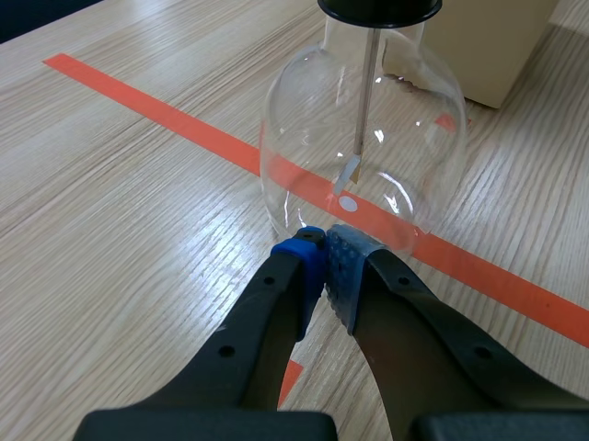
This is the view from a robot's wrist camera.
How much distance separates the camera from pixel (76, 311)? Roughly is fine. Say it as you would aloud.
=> Eighteen centimetres.
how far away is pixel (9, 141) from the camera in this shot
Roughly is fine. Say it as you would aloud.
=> Twenty-five centimetres.
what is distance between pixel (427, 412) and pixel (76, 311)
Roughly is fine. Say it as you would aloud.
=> Seventeen centimetres.
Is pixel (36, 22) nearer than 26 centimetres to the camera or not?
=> No.
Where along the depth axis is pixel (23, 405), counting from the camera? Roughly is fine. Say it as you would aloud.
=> Fifteen centimetres.
